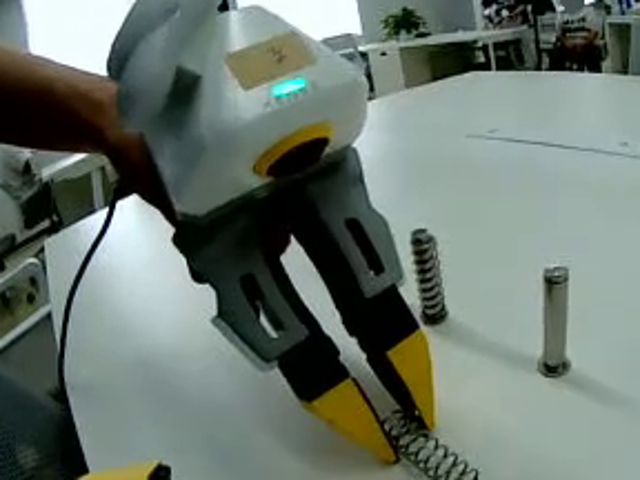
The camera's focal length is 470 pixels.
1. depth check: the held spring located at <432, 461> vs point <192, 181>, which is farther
The held spring located at <432, 461>
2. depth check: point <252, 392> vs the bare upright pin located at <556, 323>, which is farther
Point <252, 392>
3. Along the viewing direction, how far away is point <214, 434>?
23.6 centimeters
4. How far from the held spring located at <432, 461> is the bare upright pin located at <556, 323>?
8.6 centimeters
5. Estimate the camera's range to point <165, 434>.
24.4 centimeters
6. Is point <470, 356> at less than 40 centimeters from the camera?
Yes
